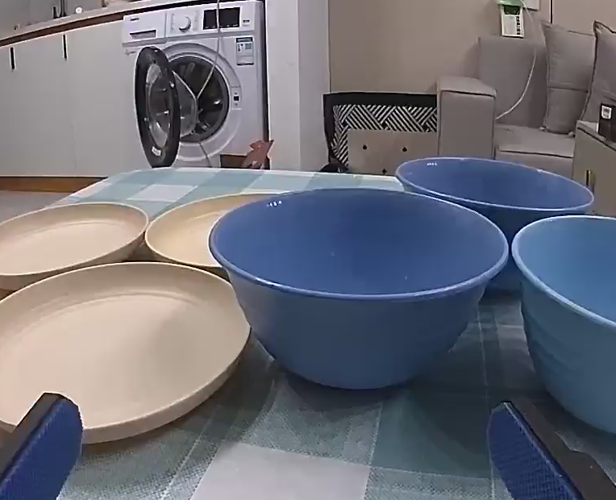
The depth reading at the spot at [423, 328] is 8.7 in.
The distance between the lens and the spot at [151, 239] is 17.7 in.
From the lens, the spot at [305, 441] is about 9.4 in away.
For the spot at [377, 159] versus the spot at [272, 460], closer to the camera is the spot at [272, 460].
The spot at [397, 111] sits 87.9 in from the camera.
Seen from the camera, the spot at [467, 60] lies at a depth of 81.4 in.
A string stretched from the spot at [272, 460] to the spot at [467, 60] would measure 87.0 in.
